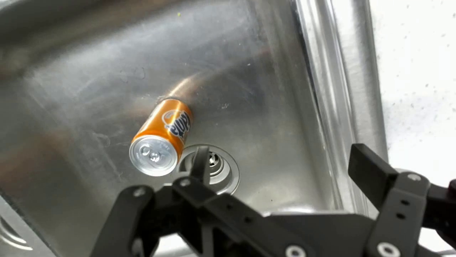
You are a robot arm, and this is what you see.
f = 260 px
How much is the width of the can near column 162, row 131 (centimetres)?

5.4

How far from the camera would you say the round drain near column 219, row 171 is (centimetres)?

44.8

